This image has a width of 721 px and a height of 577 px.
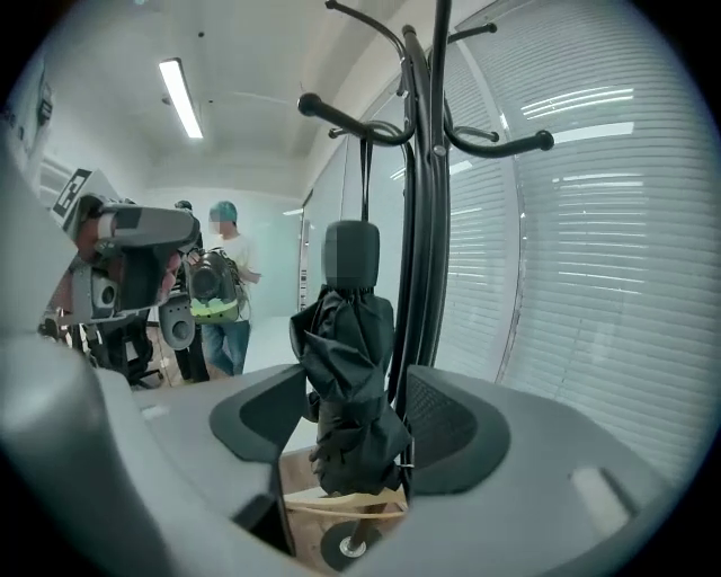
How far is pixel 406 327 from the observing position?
6.29 inches

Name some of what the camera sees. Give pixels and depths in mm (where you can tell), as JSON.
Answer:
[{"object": "coat rack", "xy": [423, 225], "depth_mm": 148}, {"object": "pole", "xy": [434, 68]}]

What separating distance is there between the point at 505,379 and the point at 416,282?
43.4 centimetres

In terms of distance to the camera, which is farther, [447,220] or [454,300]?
[454,300]

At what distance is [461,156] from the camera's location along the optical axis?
1.438ft

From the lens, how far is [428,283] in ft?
0.479

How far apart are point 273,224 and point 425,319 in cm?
231.9

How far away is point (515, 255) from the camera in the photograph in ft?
1.098

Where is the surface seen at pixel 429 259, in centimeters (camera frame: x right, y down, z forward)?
(6.1, -2.3, 14.5)

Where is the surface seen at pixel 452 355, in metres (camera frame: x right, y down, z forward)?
(0.289, 0.221, 0.481)

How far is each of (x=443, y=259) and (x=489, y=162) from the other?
1.675ft

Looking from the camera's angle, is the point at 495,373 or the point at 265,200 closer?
the point at 495,373

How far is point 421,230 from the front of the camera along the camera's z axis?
14.9cm

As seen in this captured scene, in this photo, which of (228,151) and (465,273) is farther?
(228,151)

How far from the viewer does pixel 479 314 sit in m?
0.417

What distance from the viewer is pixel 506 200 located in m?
0.339

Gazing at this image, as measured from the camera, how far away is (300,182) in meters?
2.119
